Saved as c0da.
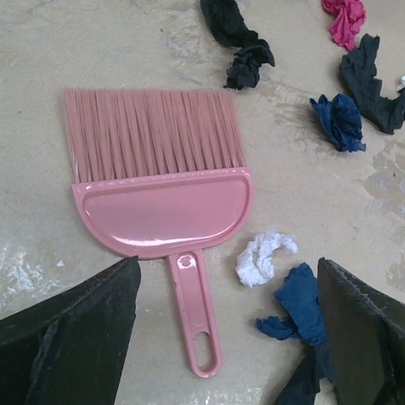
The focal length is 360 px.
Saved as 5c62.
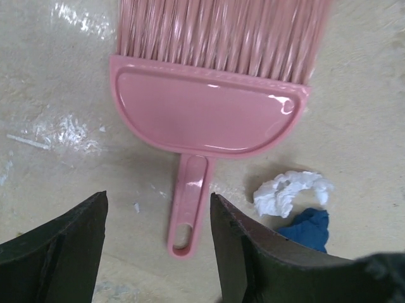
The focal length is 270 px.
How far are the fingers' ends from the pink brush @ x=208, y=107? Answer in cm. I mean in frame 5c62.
6.6
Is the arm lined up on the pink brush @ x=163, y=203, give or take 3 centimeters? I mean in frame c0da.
no
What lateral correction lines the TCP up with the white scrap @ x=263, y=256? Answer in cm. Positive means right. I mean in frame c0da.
1.9
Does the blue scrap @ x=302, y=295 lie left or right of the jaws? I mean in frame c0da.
right
